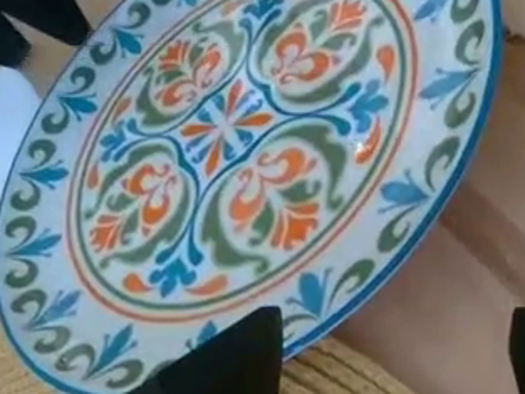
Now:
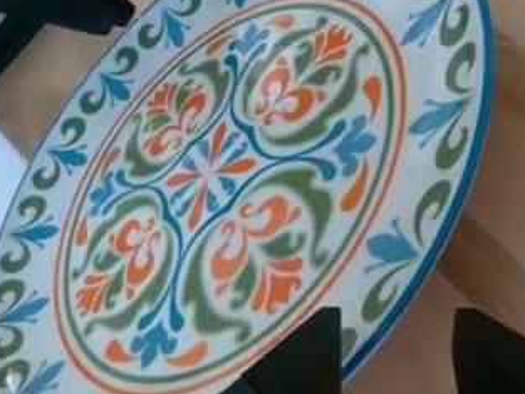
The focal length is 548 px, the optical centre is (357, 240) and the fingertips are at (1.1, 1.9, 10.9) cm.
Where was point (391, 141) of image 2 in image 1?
[403, 103]
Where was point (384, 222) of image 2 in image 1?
[397, 171]
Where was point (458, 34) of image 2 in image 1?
[469, 13]
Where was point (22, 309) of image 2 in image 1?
[35, 244]
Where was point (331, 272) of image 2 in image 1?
[346, 214]
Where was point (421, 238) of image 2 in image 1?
[432, 184]
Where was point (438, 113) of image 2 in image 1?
[448, 80]
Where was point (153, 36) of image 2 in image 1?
out of view
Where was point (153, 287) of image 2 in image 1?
[170, 226]
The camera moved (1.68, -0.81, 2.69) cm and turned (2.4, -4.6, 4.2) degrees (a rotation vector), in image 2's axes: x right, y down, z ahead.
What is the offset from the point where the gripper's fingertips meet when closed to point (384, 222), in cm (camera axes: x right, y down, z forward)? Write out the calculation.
Same point in image 1: (397, 171)
Lens distortion: small
Without the rotation = (397, 171) rotated by (-2.4, 4.6, -4.2) degrees = (437, 189)
Shift in x = 437 − 384 = 53 px
Pixels from centre = 437 − 357 = 80 px
Depth = (focal length × move right − pixels from centre × move ahead) / shift = (548 × 1.68 − 80 × 2.69) / 53 = (920.64 − 215.2) / 53 = 705.44 / 53 = 13.3 cm
Right of the camera = (x − centre x) × depth / focal length = (384 − 357) × 13.3 / 548 = 0.7 cm
Down from the camera = (y − centre y) × depth / focal length = (222 − 240) × 13.3 / 548 = -0.4 cm
From the fingertips = (right, down, depth) − fingertips = (0.7, -0.4, 13.3) − (1.1, 1.9, 10.9) = (-0.4, -2.3, 2.4) cm
Between the fingers? no
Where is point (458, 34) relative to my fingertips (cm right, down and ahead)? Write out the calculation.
Same point in image 1: (469, 13)
Lens distortion: small
Without the rotation = (469, 13) rotated by (-2.4, 4.6, -4.2) degrees = (497, 26)
Shift in x = 497 − 458 = 39 px
Pixels from centre = 497 − 357 = 140 px
Depth = (focal length × move right − pixels from centre × move ahead) / shift = (548 × 1.68 − 140 × 2.69) / 39 = (920.64 − 376.6) / 39 = 544.04 / 39 = 13.9 cm
Right of the camera = (x − centre x) × depth / focal length = (458 − 357) × 13.9 / 548 = 2.6 cm
Down from the camera = (y − centre y) × depth / focal length = (34 − 240) × 13.9 / 548 = -5.2 cm
From the fingertips = (right, down, depth) − fingertips = (2.6, -5.2, 13.9) − (1.1, 1.9, 10.9) = (1.5, -7.1, 3.0) cm
Between the fingers? no
